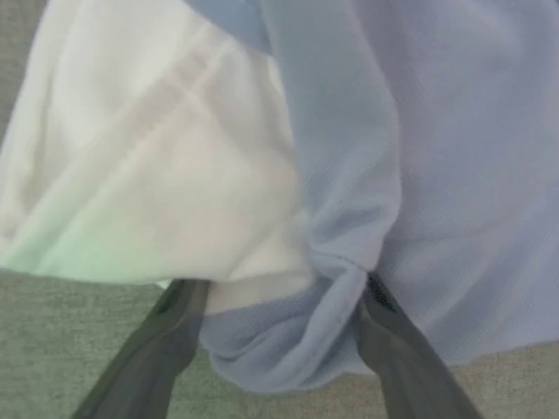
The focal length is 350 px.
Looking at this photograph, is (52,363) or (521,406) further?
(521,406)

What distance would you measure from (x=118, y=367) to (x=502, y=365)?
0.123 metres

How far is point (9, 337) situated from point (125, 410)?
0.048m

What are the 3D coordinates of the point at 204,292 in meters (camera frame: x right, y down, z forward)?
(-0.019, 0.022, 0.090)

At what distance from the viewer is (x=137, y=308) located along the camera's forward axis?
0.091 m

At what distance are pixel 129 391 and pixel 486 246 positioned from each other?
107mm

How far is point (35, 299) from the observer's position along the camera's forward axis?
3.40 inches

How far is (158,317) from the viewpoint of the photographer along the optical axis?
77 millimetres

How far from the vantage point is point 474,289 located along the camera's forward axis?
0.359 ft

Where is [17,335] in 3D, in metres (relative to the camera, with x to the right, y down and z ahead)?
(-0.065, 0.031, 0.085)

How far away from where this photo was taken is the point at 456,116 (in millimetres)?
103

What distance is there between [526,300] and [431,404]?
0.074 metres

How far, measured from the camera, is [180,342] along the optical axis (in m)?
0.076

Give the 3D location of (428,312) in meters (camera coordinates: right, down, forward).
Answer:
(0.046, 0.032, 0.106)

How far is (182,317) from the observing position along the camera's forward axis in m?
0.078

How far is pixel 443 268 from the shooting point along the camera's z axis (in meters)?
0.107

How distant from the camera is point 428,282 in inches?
4.17

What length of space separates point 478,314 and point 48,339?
4.90 inches

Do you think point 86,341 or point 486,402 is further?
point 486,402

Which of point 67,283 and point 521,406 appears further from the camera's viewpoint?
point 521,406
